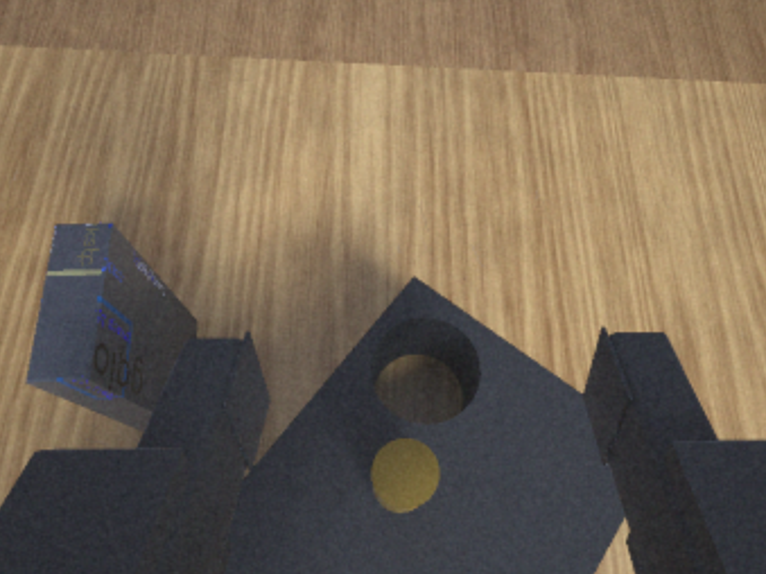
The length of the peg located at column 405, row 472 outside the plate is 3.8 cm.
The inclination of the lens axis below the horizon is 66°.
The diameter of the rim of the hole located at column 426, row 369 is 4.2 cm.
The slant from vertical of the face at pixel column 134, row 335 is 0°.
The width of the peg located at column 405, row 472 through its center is 2.0 cm.
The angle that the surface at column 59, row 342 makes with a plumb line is 90°.
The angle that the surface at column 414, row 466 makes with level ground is 0°.
